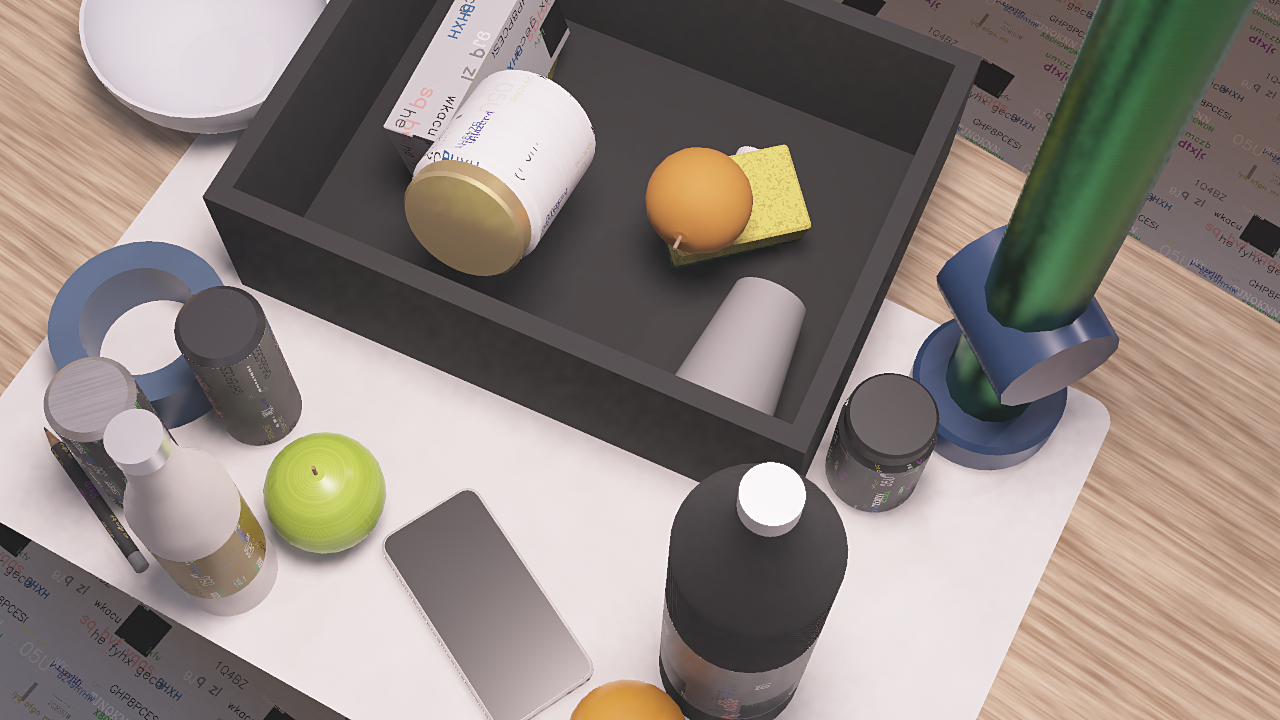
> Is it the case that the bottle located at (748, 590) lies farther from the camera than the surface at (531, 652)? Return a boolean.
false
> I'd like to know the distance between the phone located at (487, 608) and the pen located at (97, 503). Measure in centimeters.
25.8 cm
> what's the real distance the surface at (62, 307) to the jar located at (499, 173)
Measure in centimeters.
31.1 cm
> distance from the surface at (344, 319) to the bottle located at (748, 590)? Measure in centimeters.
42.6 cm
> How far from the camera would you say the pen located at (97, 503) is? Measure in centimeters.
106.3 cm
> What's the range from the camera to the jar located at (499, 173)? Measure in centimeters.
98.5 cm
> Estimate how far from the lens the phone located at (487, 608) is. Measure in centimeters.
103.9 cm
